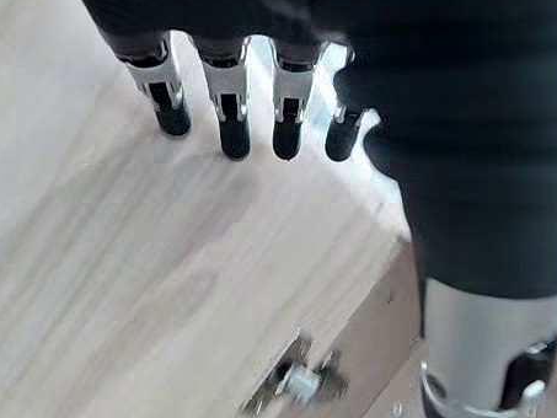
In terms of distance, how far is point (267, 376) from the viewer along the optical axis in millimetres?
228

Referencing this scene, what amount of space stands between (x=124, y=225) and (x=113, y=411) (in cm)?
9.4

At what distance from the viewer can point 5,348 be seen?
0.439 ft

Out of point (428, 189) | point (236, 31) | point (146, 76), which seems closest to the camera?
point (428, 189)

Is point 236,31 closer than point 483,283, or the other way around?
point 483,283

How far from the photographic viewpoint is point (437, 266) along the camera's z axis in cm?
6.4

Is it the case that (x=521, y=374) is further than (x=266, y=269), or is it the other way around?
(x=266, y=269)

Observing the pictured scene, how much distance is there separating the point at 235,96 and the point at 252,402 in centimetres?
18.3

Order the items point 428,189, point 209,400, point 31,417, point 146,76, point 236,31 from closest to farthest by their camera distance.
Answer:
point 428,189 < point 236,31 < point 146,76 < point 31,417 < point 209,400

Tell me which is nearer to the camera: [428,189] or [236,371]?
[428,189]

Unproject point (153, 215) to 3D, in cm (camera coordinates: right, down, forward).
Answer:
(-5.0, 0.3, 15.0)

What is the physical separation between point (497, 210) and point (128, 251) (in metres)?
0.131

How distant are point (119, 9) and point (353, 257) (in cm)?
18.8

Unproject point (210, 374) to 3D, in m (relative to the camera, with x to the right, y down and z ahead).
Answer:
(-0.036, 0.089, 0.198)

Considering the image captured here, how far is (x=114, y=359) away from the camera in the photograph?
0.528 ft

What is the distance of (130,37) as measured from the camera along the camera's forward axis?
9.0 cm

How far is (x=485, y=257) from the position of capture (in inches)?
2.25

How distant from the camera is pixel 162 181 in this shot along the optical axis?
0.149 meters

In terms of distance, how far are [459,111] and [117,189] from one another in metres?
0.121

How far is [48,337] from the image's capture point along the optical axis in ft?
0.465

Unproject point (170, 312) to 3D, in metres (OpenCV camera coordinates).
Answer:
(-0.049, 0.047, 0.169)

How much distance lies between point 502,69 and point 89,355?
0.553 feet

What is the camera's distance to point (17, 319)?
13.3 cm
